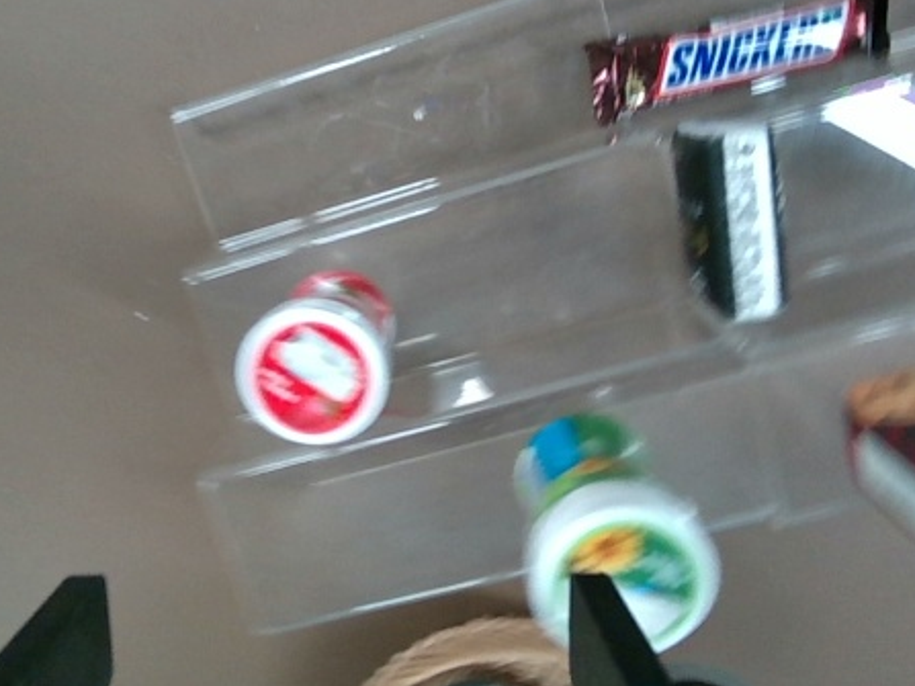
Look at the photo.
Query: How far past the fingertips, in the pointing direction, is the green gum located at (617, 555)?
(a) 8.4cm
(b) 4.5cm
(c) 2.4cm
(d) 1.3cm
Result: (a) 8.4cm
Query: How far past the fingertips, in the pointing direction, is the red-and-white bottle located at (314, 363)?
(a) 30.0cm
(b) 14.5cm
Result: (b) 14.5cm
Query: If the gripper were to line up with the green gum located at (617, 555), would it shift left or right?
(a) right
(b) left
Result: (a) right
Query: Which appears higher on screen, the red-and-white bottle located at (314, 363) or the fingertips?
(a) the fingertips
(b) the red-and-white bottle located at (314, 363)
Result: (b) the red-and-white bottle located at (314, 363)
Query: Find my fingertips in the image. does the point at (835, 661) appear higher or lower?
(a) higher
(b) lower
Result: (b) lower
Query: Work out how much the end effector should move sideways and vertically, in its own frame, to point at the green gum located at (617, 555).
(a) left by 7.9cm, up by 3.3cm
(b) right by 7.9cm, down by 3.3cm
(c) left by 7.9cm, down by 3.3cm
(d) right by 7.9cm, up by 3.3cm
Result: (b) right by 7.9cm, down by 3.3cm
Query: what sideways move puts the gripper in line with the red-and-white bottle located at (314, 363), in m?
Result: left by 0.020m
